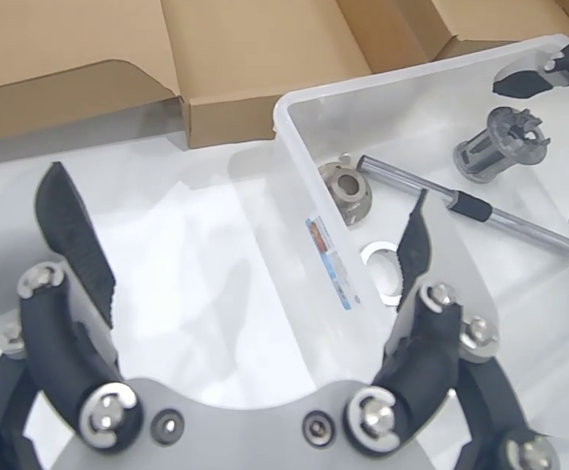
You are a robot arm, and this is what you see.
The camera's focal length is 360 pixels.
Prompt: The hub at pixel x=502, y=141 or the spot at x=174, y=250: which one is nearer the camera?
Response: The spot at x=174, y=250.

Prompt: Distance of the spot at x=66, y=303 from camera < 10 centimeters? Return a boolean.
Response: True

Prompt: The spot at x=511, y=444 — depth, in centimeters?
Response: 8.0 centimeters.

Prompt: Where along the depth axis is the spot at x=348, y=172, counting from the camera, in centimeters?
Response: 30.8 centimeters.

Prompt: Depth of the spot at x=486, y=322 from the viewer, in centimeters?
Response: 9.4 centimeters.

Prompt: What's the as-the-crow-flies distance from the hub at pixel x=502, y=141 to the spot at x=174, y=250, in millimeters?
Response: 288 millimeters.

